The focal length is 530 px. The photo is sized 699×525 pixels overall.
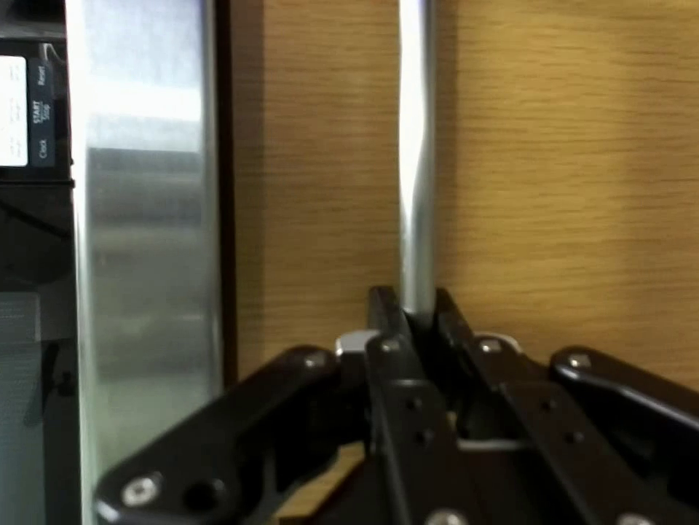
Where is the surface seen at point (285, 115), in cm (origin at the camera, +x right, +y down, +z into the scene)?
(-2.0, -4.6, 16.5)

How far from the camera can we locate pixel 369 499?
0.08 m

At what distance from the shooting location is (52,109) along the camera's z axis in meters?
0.32

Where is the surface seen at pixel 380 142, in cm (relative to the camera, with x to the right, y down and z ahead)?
(1.0, -3.9, 17.3)

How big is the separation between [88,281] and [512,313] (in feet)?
0.43

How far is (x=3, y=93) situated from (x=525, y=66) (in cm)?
29.7

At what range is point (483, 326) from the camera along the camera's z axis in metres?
0.18

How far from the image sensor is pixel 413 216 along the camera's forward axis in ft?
0.51

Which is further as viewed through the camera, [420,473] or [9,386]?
[9,386]

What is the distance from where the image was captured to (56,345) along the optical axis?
1.067 ft

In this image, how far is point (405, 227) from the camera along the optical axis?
0.517 feet

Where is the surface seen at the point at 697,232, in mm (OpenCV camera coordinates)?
(126, -11, 204)

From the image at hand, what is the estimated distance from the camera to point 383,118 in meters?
0.17

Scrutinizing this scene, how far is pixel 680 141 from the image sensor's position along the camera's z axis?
20.1 cm

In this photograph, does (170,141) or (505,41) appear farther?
(505,41)

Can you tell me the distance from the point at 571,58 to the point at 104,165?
0.516 feet

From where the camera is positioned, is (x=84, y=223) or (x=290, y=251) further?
(x=290, y=251)

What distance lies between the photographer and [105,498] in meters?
0.08

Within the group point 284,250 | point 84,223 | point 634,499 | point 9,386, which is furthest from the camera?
point 9,386

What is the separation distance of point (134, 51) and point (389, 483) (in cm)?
12.2

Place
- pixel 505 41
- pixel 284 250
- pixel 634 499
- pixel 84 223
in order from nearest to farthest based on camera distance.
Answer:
pixel 634 499 → pixel 84 223 → pixel 284 250 → pixel 505 41

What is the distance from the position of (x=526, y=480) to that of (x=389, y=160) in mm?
109

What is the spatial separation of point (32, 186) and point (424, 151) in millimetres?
268
